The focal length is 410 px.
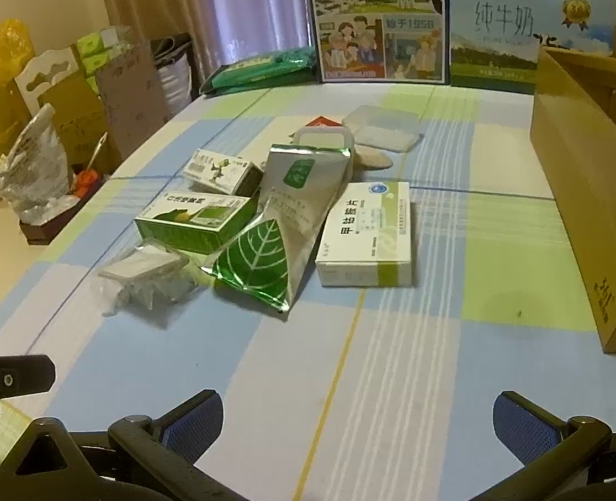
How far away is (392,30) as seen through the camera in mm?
598

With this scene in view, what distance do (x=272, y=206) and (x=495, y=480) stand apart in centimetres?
25.3

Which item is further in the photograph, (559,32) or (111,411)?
(559,32)

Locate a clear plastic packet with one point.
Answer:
(144, 275)

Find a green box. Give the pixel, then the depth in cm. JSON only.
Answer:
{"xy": [194, 220], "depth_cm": 37.6}

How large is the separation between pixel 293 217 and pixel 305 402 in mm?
151

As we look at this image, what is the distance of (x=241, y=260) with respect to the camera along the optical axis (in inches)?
12.62

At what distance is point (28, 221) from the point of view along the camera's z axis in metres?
1.008

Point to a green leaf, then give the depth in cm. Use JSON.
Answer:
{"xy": [274, 233], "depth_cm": 32.3}

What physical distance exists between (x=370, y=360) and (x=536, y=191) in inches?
10.56

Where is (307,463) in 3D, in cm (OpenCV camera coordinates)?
(-0.2, 12.1, 21.6)

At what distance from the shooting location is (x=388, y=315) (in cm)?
29.2

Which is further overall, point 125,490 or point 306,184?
point 306,184

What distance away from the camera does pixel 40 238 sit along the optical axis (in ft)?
3.289

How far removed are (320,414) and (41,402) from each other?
0.771 ft

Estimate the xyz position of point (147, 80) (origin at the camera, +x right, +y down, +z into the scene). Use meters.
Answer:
(-0.596, -0.626, 1.346)

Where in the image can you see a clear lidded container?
(385, 128)

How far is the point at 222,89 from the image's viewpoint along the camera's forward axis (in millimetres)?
729

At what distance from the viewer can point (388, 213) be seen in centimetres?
34.8

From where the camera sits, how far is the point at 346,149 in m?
0.416

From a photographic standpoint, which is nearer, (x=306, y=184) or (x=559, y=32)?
(x=306, y=184)
